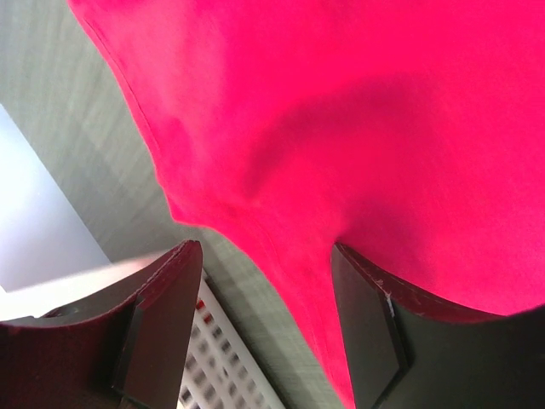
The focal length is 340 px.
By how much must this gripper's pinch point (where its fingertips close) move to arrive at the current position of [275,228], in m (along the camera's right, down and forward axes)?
(0.004, -0.007, 0.018)

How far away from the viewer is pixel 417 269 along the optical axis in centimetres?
13.4

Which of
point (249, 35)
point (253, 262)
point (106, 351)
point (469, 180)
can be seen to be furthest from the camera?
point (253, 262)

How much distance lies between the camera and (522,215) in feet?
0.342

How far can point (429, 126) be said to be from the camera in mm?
109

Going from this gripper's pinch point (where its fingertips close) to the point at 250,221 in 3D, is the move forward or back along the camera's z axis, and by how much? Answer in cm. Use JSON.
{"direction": "forward", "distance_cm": 2.6}

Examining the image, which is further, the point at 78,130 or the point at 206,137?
the point at 78,130

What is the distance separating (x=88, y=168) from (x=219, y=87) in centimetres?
17.8

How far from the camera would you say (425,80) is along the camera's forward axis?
10.3cm

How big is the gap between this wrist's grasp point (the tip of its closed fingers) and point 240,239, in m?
0.041

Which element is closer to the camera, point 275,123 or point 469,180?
point 469,180

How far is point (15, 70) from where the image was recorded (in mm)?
274

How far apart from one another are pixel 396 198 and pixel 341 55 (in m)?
0.055

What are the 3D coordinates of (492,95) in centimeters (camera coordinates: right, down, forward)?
(6.3, -3.2, 9.6)

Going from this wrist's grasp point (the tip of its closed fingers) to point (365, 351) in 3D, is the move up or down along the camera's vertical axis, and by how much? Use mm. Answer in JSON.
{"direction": "down", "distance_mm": 24}

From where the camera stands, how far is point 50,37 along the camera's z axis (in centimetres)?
22.1

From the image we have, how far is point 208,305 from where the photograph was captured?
0.217 meters

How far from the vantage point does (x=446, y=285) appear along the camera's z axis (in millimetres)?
129

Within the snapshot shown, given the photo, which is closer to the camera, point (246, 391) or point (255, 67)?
point (255, 67)

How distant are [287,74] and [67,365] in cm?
11.3

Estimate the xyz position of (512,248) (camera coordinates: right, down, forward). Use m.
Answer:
(0.080, 0.014, 0.110)

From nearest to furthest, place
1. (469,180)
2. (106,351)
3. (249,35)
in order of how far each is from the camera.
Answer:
(106,351)
(469,180)
(249,35)

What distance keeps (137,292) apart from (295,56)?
0.316 ft

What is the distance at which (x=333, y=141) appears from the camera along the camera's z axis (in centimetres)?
13.0

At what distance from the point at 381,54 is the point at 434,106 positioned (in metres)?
0.024

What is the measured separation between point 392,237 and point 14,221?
0.392m

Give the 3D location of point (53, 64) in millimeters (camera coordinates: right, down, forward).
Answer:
(-156, -101, 234)
